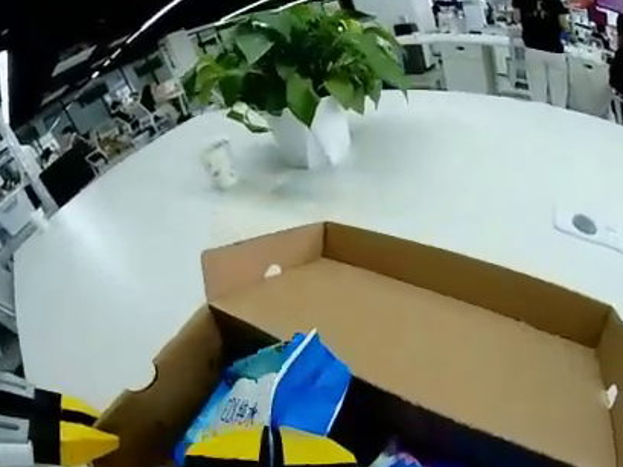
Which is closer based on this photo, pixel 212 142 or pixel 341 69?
pixel 341 69

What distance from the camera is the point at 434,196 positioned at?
0.427 m

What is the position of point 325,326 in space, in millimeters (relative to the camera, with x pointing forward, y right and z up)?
(206, 10, -61)

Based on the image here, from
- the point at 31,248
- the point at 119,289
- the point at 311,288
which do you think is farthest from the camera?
the point at 31,248

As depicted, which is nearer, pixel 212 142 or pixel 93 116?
pixel 212 142

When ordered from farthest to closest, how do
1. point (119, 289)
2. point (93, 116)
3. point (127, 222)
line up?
point (93, 116) → point (127, 222) → point (119, 289)

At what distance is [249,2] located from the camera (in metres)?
5.219

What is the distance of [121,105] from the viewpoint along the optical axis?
5097 millimetres

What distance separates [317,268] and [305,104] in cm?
23.3

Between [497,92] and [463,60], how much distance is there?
60.2 cm

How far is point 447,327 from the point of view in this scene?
213 millimetres

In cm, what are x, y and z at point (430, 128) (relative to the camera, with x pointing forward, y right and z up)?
(63.5, 25.6, 22.8)

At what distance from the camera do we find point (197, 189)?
0.670m

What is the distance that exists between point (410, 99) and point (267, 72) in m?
0.539

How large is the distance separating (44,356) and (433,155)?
0.728m

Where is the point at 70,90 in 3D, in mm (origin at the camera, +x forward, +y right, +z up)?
(4426, -4372, 2949)

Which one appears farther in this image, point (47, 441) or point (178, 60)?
point (178, 60)

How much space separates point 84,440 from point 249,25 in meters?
0.519

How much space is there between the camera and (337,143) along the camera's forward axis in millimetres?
582

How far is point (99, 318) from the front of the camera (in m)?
0.391

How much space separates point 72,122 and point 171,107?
2.006m

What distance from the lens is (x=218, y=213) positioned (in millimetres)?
544

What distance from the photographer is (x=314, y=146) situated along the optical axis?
21.97 inches
